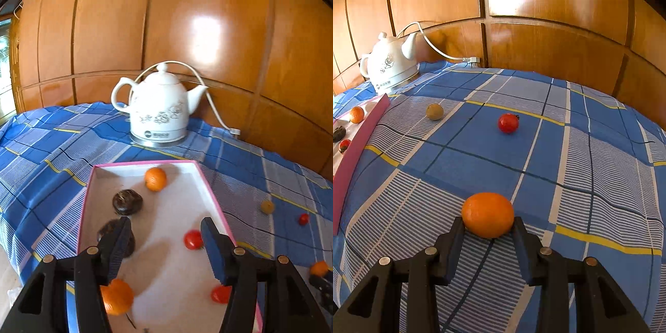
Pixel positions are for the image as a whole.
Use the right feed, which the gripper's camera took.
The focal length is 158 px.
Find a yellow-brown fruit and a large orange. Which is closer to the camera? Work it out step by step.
Yellow-brown fruit: pixel (435, 111), depth ≈ 20.2 cm
Large orange: pixel (488, 214), depth ≈ 10.6 cm
Depths: 10.6 < 20.2
Closer to the camera: large orange
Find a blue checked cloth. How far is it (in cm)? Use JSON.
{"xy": [606, 159], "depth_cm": 16.4}
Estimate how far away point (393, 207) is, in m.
0.135
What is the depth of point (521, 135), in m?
0.190
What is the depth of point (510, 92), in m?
0.260
